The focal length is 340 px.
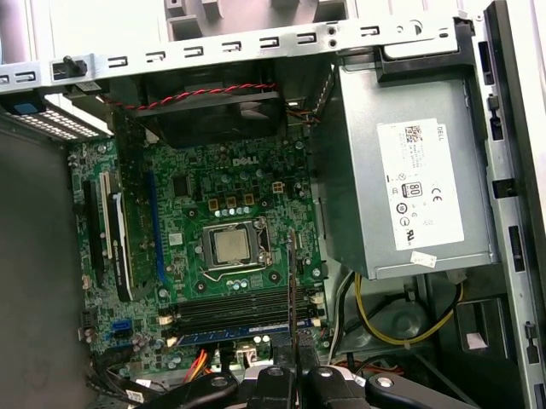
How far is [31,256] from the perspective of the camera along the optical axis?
0.284m

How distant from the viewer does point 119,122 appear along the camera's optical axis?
0.954 ft

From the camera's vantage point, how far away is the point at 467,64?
20.0cm

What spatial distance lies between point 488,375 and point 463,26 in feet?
0.767

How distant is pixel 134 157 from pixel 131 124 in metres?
0.031

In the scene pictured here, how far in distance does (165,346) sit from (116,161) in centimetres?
18.7

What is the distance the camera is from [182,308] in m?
0.335

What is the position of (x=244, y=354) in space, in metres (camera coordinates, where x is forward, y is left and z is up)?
(0.317, 0.025, -0.138)

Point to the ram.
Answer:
(294, 282)

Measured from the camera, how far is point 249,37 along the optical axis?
0.194m

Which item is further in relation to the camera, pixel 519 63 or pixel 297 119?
pixel 297 119

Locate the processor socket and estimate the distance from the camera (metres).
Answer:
(232, 245), 0.340 metres

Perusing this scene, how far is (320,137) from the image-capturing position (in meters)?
0.300

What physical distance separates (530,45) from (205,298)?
31.9 cm

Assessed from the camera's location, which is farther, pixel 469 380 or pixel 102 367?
pixel 102 367

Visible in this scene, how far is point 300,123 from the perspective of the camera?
33.3cm

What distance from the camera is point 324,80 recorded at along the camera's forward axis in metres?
0.240

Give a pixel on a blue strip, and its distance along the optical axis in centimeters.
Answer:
[230, 332], 32.3 centimeters

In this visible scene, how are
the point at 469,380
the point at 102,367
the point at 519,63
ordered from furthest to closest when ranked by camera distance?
the point at 102,367 → the point at 469,380 → the point at 519,63

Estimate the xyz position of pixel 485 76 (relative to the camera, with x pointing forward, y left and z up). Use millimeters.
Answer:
(201, -128, 79)
